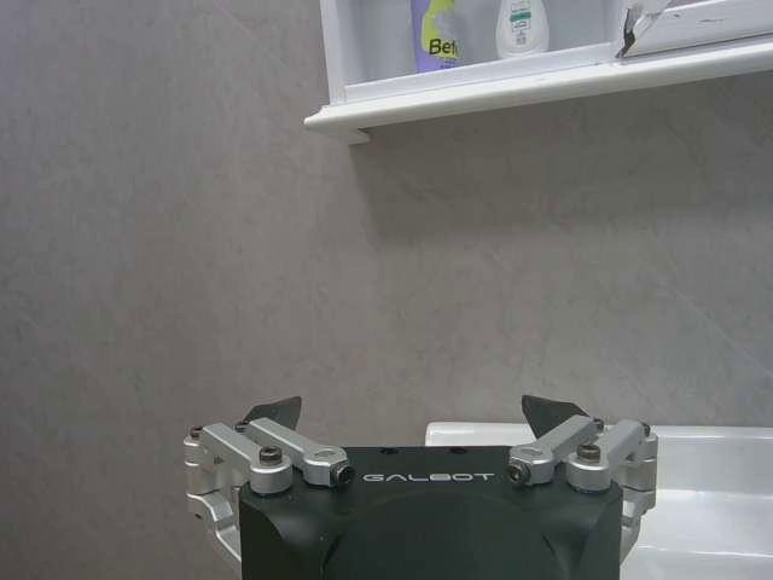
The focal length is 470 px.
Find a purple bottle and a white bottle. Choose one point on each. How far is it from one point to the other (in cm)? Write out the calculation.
Purple bottle: at (436, 39), depth ≈ 47.4 cm
White bottle: at (522, 27), depth ≈ 44.2 cm
Gap across the image ≈ 7.8 cm
Depth gap = 47.4 - 44.2 = 3.2 cm
Distance = √(gap across the image² + depth gap²) = √(7.8² + 3.2²) = 8.4 cm
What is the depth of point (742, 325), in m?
0.514
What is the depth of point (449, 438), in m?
0.584
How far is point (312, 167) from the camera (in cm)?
60.7
